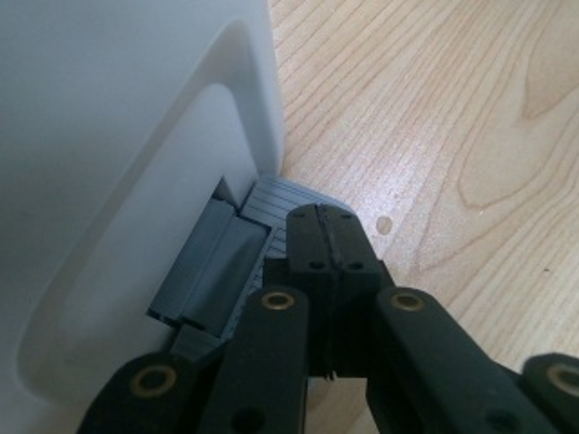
how far away is the surface at (x=395, y=288) from the surface at (x=142, y=315)
0.051 m
distance camera the bin pedal at (x=270, y=210)
0.104 m
Which sits in front relative to the camera, the surface at (x=556, y=317) or the surface at (x=476, y=96)?
the surface at (x=556, y=317)
